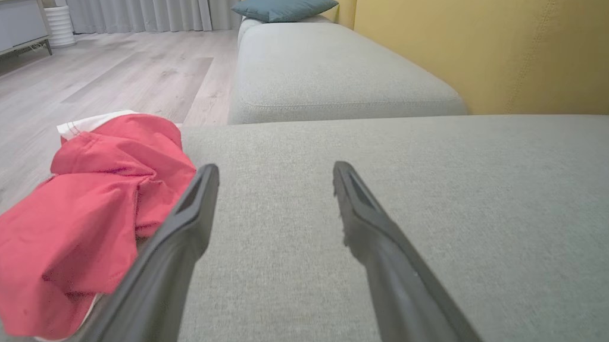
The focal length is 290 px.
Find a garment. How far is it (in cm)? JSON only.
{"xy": [58, 244], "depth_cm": 18.7}
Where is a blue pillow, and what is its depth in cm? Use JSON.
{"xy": [291, 5], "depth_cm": 162.1}
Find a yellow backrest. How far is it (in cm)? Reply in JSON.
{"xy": [519, 13], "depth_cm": 57.6}
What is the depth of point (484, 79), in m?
0.67
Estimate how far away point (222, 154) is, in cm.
38.0
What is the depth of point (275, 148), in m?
0.39
